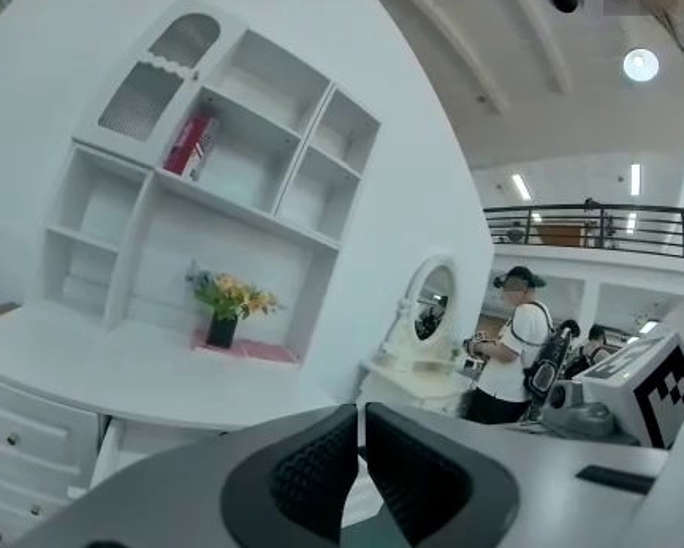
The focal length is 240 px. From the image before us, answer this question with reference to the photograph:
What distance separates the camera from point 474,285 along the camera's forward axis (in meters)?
2.181

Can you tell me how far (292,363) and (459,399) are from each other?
44.59 inches

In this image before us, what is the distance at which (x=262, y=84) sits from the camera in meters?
0.928

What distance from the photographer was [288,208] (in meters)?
1.076

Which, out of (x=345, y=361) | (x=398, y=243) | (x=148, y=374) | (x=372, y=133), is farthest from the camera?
(x=398, y=243)

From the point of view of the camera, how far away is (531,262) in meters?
3.610

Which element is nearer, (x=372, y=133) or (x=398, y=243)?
(x=372, y=133)

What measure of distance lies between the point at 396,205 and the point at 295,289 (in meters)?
0.829

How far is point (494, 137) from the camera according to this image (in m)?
4.544

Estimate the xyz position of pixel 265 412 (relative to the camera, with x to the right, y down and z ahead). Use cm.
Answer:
(-19.3, 33.8, 52.1)

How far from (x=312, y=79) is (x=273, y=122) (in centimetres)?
32.9

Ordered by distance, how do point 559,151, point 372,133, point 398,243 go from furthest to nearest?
point 559,151, point 398,243, point 372,133

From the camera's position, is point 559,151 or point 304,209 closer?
point 304,209

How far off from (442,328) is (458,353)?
1.057 ft

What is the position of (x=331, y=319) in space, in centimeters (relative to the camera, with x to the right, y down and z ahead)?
(-5.7, 24.3, 127.0)

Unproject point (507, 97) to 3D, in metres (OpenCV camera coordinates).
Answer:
(3.381, -3.792, 3.777)

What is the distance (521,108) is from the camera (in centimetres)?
379.8

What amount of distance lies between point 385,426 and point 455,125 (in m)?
6.421

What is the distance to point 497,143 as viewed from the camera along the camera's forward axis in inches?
181.66

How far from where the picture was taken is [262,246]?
3.365ft

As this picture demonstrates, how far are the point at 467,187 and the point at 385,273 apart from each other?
4.120 ft

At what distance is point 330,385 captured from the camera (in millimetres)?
1305
